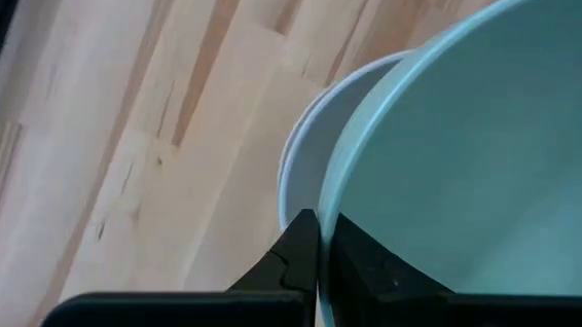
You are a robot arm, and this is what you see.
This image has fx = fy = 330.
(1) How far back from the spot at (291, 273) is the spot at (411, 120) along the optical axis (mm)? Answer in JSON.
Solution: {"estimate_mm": 38}
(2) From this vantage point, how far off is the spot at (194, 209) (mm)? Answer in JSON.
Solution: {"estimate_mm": 271}
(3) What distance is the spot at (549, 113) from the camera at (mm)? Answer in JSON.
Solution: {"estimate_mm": 115}
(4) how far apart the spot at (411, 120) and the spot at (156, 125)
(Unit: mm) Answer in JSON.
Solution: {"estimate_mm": 212}
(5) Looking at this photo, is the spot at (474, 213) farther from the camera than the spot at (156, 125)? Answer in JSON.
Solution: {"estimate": false}
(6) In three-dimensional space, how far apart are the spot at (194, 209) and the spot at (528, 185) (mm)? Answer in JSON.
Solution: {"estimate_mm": 225}
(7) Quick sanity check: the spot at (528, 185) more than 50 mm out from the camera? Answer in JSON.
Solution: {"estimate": true}
